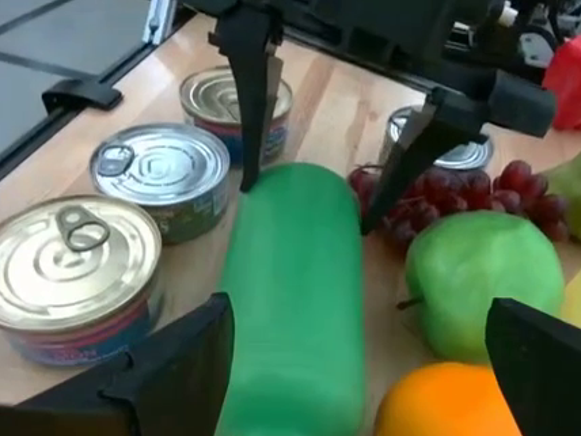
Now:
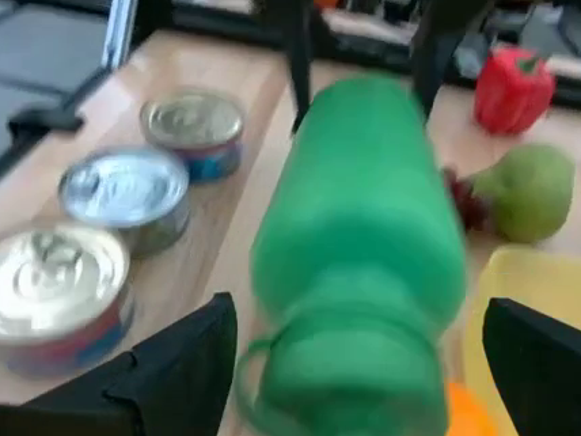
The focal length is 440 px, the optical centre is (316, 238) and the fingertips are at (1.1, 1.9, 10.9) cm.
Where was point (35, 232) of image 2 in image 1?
[61, 210]
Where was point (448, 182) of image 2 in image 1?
[521, 179]
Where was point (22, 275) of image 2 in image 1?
[44, 254]
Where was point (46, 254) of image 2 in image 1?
[71, 234]
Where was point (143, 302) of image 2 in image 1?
[173, 291]
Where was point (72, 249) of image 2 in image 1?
[99, 229]
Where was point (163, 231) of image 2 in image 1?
[200, 215]
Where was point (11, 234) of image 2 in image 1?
[34, 210]
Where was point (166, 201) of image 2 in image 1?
[204, 183]
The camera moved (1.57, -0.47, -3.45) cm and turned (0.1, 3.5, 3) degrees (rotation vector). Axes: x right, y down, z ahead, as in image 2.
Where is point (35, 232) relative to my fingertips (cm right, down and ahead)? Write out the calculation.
In image 1: (61, 210)
Lens distortion: small
Without the rotation = (61, 210) rotated by (-0.1, -3.5, -3) degrees = (23, 224)
Parallax in x = 23 − 35 = -12 px
Pixels from centre = 23 − 316 = -293 px
Depth = (focal length × move right − pixels from centre × move ahead) / parallax = (440 × 1.57 − (-293) × (-3.45)) / (-12) = (690.8 − 1010.85) / (-12) = -320.05 / (-12) = 26.7 cm
Right of the camera = (x − centre x) × depth / focal length = (35 − 316) × 26.7 / 440 = -17.1 cm
Down from the camera = (y − centre y) × depth / focal length = (232 − 238) × 26.7 / 440 = -0.4 cm
From the fingertips = (right, down, depth) − fingertips = (-17.1, -0.4, 26.7) − (1.1, 1.9, 10.9) = (-18.2, -2.3, 15.8) cm
Between the fingers? no
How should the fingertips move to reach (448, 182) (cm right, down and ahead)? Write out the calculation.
In image 1: (521, 179)
Lens distortion: small
Without the rotation = (521, 179) rotated by (-0.1, -3.5, -3) degrees = (486, 172)
Parallax in x = 486 − 448 = 38 px
Pixels from centre = 486 − 316 = 170 px
Depth = (focal length × move right − pixels from centre × move ahead) / parallax = (440 × 1.57 − 170 × (-3.45)) / 38 = (690.8 − (-586.5)) / 38 = 1277.3 / 38 = 33.6 cm
Right of the camera = (x − centre x) × depth / focal length = (448 − 316) × 33.6 / 440 = 10.1 cm
Down from the camera = (y − centre y) × depth / focal length = (182 − 238) × 33.6 / 440 = -4.3 cm
From the fingertips = (right, down, depth) − fingertips = (10.1, -4.3, 33.6) − (1.1, 1.9, 10.9) = (9.0, -6.2, 22.7) cm
Between the fingers? no
